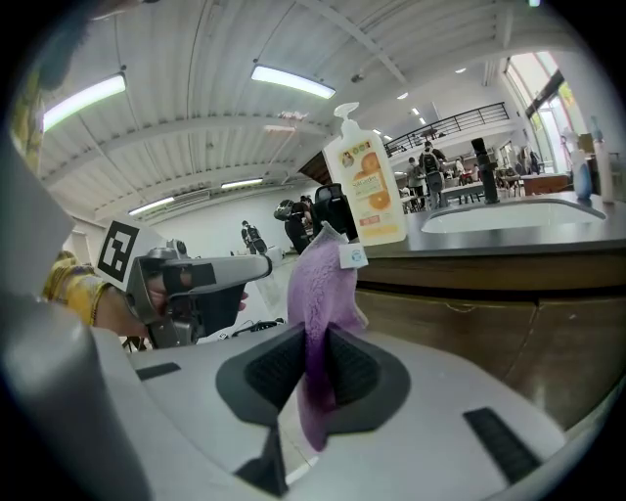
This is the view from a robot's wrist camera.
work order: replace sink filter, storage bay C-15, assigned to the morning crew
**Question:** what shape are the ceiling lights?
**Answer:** long, thin rectangles

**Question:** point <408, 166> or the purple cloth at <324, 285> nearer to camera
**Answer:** purple cloth at <324, 285>

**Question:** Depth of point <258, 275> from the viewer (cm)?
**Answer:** 15.3

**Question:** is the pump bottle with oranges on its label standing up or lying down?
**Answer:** it's standing upright.

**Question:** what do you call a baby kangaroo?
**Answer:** a joey

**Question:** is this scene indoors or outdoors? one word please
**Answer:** indoors

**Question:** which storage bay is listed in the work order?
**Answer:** bay C-15

